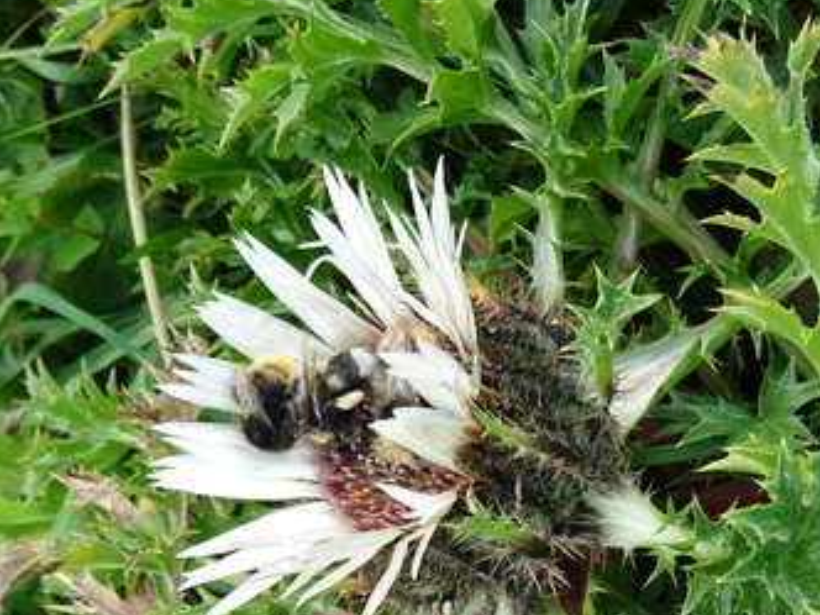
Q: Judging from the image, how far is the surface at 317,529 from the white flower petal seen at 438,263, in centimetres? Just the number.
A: 3.5
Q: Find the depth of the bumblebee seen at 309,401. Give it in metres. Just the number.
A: 0.217
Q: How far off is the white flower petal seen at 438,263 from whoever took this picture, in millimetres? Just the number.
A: 214
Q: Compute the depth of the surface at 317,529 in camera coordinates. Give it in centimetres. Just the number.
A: 21.4
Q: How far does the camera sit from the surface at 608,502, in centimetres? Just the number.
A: 21.2
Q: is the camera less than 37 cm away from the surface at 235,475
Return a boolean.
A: true
